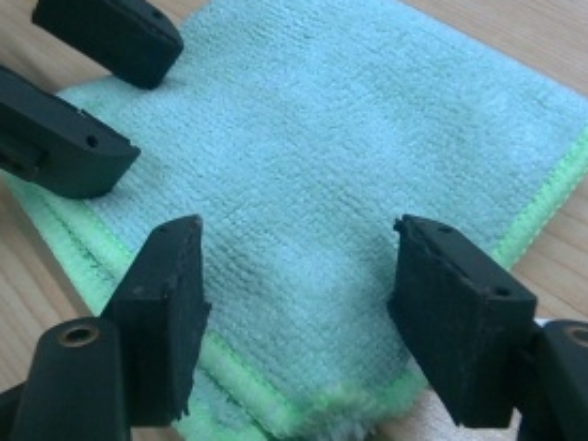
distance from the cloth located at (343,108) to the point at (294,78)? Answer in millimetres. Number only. 19
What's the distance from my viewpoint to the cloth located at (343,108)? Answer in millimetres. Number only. 124
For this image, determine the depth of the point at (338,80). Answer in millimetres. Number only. 130
